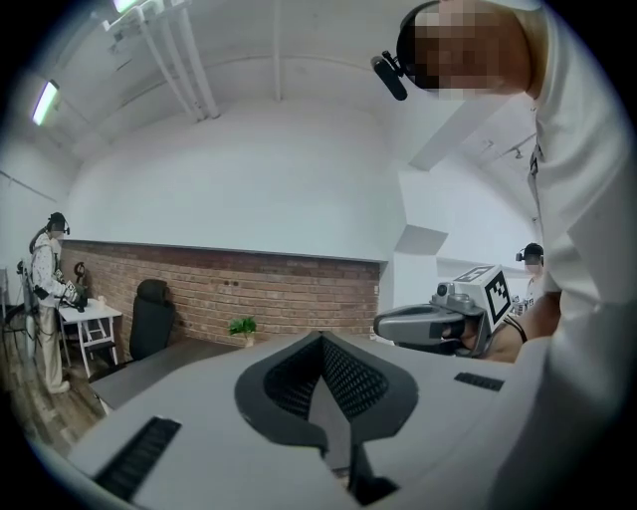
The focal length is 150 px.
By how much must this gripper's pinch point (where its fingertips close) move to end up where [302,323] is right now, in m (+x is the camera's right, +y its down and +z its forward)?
(-0.112, 0.440, 0.911)

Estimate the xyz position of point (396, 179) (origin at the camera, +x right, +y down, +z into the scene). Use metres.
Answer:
(0.567, -0.531, 0.929)

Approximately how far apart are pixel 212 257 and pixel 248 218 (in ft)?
1.421

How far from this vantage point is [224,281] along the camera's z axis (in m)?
1.007

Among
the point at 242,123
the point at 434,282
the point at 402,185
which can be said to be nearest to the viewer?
the point at 402,185

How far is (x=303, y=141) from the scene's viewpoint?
1124 millimetres

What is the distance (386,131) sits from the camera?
3.939 feet

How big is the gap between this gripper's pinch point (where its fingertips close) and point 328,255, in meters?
0.872

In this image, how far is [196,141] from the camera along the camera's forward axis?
1033 mm

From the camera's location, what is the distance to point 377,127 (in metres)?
1.283

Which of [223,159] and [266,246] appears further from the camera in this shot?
[223,159]

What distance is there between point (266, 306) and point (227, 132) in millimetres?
1614

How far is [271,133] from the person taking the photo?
1.112 m

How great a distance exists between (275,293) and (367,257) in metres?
0.700

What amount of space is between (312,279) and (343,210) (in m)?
0.548

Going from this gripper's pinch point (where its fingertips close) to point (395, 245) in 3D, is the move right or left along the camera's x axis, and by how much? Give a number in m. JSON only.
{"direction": "right", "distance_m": 0.530}

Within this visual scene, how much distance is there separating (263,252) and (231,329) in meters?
0.510

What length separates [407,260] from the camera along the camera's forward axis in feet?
3.202

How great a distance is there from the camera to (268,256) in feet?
3.516

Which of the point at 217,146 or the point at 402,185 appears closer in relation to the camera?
the point at 402,185

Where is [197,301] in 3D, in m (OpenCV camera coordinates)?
(-0.918, 0.361, 0.956)

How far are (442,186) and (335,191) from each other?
1146 millimetres

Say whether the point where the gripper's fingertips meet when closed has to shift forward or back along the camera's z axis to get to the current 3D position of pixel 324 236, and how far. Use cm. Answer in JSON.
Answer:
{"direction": "forward", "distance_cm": 88.6}

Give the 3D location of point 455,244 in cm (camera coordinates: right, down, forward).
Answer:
(126.7, -9.2, 108.5)

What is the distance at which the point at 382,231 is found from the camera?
1.055m

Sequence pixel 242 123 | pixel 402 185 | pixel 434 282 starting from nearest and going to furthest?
pixel 402 185 < pixel 434 282 < pixel 242 123

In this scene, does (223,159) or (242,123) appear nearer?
(223,159)
